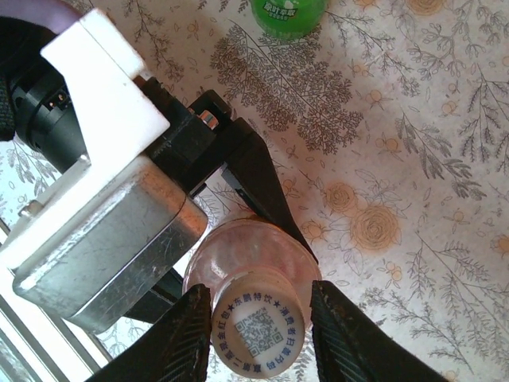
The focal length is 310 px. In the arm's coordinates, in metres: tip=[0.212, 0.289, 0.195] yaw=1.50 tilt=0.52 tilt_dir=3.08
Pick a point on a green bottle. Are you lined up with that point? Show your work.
Green bottle: pixel (285, 19)
Going straight down, the gripper lands at: (262, 297)
Gap right in the picture ≈ 0.021 m
Gap up in the picture ≈ 0.181 m
Picture right, in the arm's axes = (cos(yaw), sin(yaw)) = (cos(1.50), sin(1.50)) = (0.071, 0.997)
Picture up, in the arm's axes = (-sin(yaw), cos(yaw)) = (-0.997, 0.071)
Move = gap right × picture right + gap up × picture up = 0.021 × (0.071, 0.997) + 0.181 × (-0.997, 0.071) = (-0.179, 0.034) m
Goal = tip + move = (0.212, 0.289) + (-0.179, 0.034) = (0.033, 0.323) m
Distance to move = √((-0.179)² + 0.034²) = 0.182 m
Lined up (within 0.02 m)? 0.182 ≥ 0.02, so no
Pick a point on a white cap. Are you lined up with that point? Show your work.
White cap: pixel (258, 328)
Going straight down, the gripper lands at: (262, 297)
Gap right in the picture ≈ -0.001 m
Gap up in the picture ≈ -0.008 m
Picture right, in the arm's axes = (cos(yaw), sin(yaw)) = (cos(1.50), sin(1.50)) = (0.071, 0.997)
Picture up, in the arm's axes = (-sin(yaw), cos(yaw)) = (-0.997, 0.071)
Move = gap right × picture right + gap up × picture up = -0.001 × (0.071, 0.997) + (-0.008) × (-0.997, 0.071) = (0.008, -0.002) m
Goal = tip + move = (0.212, 0.289) + (0.008, -0.002) = (0.220, 0.287) m
Distance to move = √(0.008² + (-0.002)²) = 0.008 m
Lined up (within 0.02 m)? 0.008 < 0.02, so yes
